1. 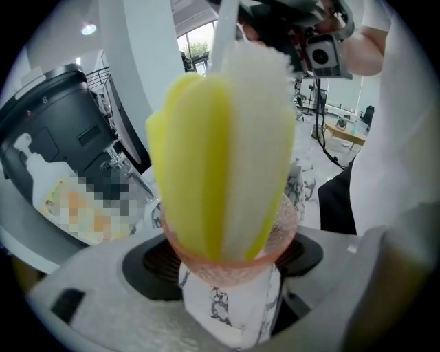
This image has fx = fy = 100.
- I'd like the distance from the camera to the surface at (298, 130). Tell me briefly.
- The camera is 202.7 centimeters from the surface at (298, 130).
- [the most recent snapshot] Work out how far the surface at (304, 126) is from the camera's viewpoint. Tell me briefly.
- The depth is 218.9 centimeters.
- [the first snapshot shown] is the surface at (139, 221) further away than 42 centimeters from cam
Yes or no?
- No
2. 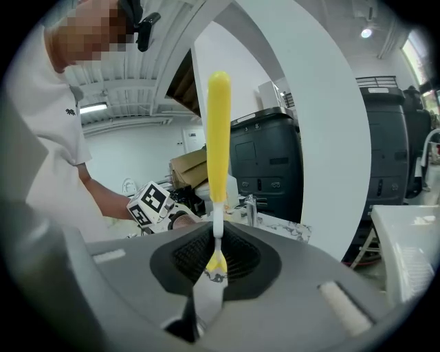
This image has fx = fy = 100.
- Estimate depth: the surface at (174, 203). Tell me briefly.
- Its depth is about 25.4 centimeters.
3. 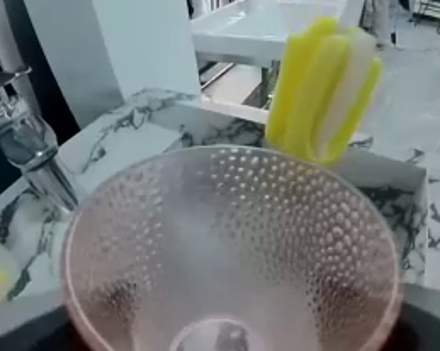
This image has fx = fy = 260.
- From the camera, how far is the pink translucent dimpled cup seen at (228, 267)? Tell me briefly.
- The camera is 10.7 centimeters from the pink translucent dimpled cup seen at (228, 267).
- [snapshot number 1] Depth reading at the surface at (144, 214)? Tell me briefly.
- Close to 22.8 centimeters.
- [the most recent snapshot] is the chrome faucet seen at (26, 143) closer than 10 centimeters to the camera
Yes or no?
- No
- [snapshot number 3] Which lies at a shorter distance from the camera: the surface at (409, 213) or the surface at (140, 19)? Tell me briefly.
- The surface at (409, 213) is closer to the camera.
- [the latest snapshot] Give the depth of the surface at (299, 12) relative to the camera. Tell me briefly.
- Roughly 83.4 centimeters from the viewpoint.
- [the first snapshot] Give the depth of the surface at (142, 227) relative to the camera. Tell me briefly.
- That's 20.4 centimeters.
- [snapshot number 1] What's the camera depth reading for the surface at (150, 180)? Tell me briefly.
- About 29.5 centimeters from the camera.
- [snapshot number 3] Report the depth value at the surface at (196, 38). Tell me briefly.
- About 64.6 centimeters.
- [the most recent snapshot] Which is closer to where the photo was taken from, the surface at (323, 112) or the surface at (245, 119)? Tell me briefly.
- The surface at (323, 112) is in front.
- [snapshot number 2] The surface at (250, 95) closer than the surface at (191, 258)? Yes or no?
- No
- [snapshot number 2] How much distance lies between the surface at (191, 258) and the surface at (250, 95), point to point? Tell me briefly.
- ~194.6 centimeters
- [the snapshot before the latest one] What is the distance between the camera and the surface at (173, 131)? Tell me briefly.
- The depth is 336.3 centimeters.
